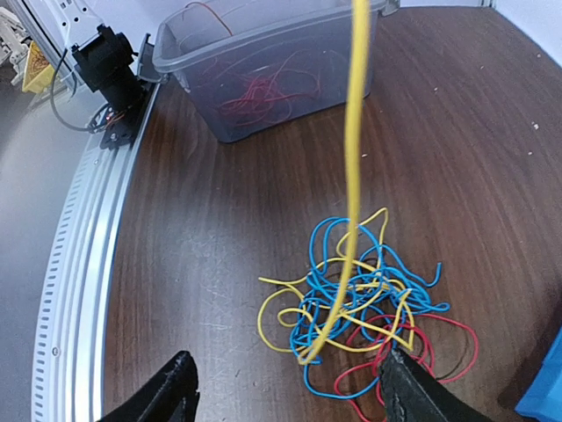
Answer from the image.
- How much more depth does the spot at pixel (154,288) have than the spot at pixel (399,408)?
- 19.0cm.
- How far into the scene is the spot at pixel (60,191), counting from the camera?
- 38.0cm.
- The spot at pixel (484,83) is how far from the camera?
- 31.9cm.
